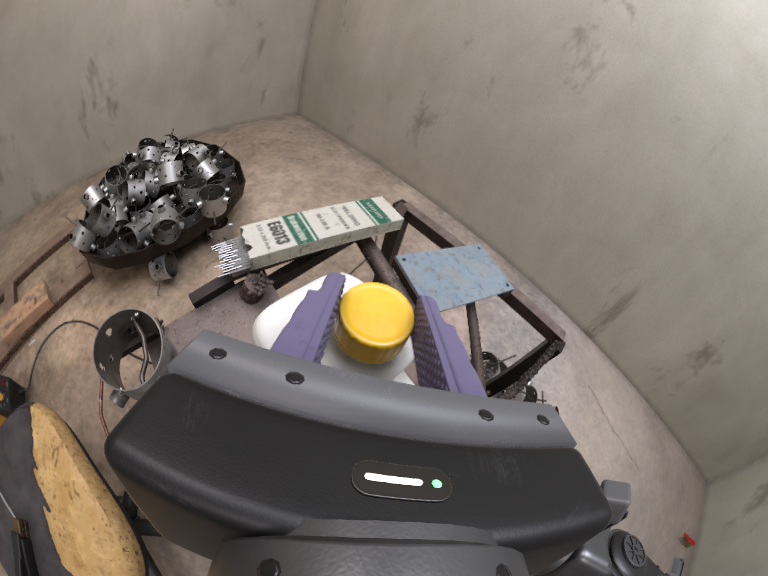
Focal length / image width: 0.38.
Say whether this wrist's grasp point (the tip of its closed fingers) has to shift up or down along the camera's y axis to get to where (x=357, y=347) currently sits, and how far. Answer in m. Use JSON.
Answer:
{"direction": "down", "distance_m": 0.025}

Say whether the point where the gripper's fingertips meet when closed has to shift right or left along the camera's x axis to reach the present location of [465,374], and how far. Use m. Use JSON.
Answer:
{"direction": "right", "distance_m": 0.035}

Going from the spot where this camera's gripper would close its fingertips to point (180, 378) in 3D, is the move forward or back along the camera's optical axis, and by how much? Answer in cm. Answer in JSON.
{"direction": "back", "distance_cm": 13.5}

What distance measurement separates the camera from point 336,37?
1660 mm

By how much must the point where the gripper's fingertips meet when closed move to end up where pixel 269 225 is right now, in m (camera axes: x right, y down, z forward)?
(-0.205, -0.123, 0.311)

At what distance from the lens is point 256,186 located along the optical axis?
1.54 meters

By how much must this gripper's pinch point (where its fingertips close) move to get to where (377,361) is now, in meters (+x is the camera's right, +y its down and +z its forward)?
(0.000, 0.036, -0.014)

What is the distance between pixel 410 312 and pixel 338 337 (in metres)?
0.05

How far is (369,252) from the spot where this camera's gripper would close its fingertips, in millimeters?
450

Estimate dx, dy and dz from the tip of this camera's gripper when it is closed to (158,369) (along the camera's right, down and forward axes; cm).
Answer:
(-27.5, 9.2, 9.0)

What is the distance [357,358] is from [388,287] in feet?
0.16

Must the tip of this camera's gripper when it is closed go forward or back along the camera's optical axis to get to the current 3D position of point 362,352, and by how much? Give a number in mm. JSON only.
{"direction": "back", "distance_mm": 22}

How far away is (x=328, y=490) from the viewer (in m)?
0.04

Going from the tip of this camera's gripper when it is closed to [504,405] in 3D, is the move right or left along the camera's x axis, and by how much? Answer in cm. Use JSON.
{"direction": "right", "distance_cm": 3.9}

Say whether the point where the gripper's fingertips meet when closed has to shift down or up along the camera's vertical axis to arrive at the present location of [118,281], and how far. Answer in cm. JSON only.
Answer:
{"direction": "up", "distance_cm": 3.8}

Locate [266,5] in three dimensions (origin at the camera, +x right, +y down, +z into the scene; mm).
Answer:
(-902, -2169, 1352)

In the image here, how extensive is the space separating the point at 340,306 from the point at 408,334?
0.139ft

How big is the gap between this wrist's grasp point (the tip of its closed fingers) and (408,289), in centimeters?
39.1

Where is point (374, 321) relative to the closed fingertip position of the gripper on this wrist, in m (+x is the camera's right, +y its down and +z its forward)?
(-0.002, 0.011, -0.019)

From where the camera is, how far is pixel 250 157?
68.44 inches
